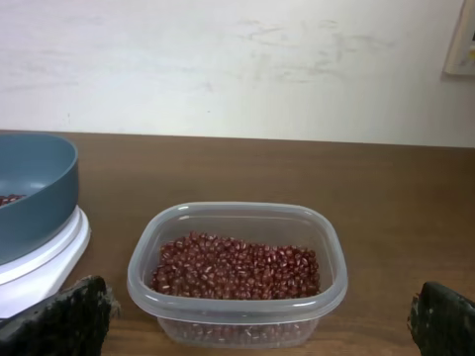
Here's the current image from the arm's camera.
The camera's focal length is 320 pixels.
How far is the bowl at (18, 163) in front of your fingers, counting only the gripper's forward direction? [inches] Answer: Approximately 10.0 inches.
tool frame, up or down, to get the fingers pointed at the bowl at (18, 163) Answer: Down.
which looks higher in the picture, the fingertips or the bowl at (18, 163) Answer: The bowl at (18, 163).
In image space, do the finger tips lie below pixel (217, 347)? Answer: No.
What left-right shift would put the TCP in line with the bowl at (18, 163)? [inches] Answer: Left by 10.9 inches.
